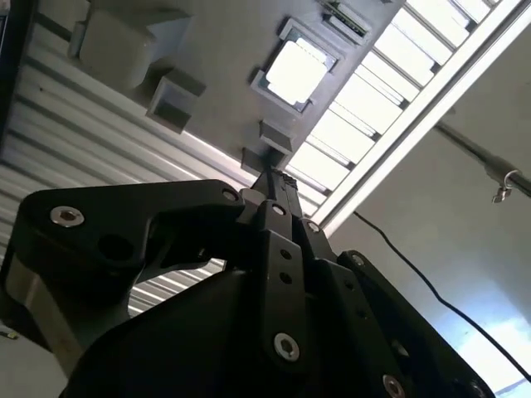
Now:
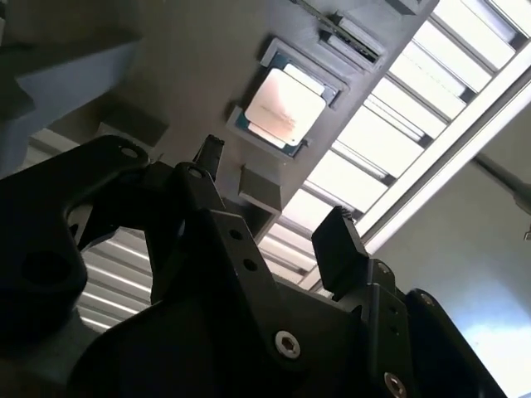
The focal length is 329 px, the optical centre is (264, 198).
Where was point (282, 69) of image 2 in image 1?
[295, 41]
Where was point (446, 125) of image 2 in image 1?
[419, 91]
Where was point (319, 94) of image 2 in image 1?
[322, 62]
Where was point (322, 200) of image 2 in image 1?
[322, 152]
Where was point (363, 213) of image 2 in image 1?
[355, 164]
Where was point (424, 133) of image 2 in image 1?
[403, 98]
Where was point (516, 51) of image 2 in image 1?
[470, 33]
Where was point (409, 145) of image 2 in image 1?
[391, 107]
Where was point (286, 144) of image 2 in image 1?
[296, 102]
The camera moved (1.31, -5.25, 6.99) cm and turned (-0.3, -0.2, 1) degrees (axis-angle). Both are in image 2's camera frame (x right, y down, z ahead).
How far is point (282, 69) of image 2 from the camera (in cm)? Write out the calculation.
Match in image 1: (295, 41)
Lens distortion: small
With the camera's turn undone = (295, 41) rotated by (0.3, 0.2, -1) degrees = (293, 38)
Parallax in y = 38 − 69 = -31 px
Pixels from centre = 38 − 198 = -160 px
Depth = (focal length × move down − pixels from centre × move ahead) ÷ parallax = (329 × (-5.25) − (-160) × 6.99) ÷ (-31) = (-1727.25 − (-1118.4)) ÷ (-31) = -608.85 ÷ (-31) = 19.6 cm
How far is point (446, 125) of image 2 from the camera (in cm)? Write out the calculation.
Match in image 1: (419, 91)
Lens distortion: small
With the camera's turn undone = (419, 91) rotated by (0.3, 0.2, -1) degrees = (419, 86)
Parallax in y = 86 − 125 = -39 px
Pixels from centre = 86 − 198 = -112 px
Depth = (focal length × move down − pixels from centre × move ahead) ÷ parallax = (329 × (-5.25) − (-112) × 6.99) ÷ (-39) = (-1727.25 − (-782.88)) ÷ (-39) = -944.37 ÷ (-39) = 24.2 cm
